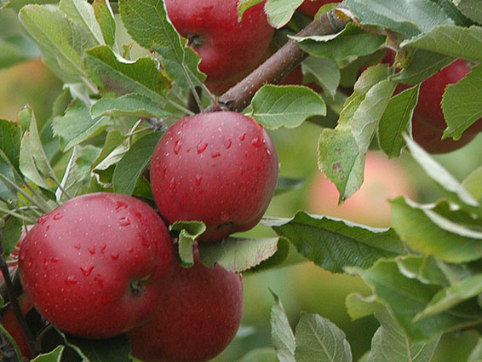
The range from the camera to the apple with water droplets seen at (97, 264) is 854 mm.
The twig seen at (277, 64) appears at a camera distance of 966 mm.
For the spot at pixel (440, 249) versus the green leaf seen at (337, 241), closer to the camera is the spot at pixel (440, 249).
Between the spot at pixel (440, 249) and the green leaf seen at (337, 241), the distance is 201 mm.
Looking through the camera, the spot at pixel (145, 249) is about 864 mm away.
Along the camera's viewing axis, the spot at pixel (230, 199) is 876 mm out.
